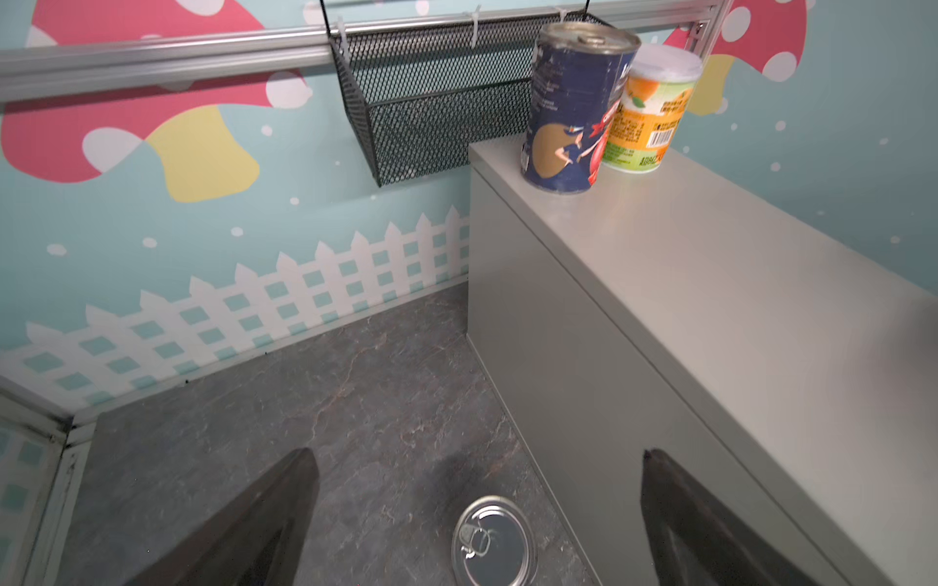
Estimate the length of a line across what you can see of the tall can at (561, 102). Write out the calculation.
Actual size ≈ 6.5 cm
Edge pixels: (531, 92), (611, 119)
Size in the image = √((611 - 531)² + (119 - 92)²) = 84 px
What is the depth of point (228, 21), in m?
0.347
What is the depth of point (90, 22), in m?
0.307
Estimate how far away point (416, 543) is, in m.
0.411
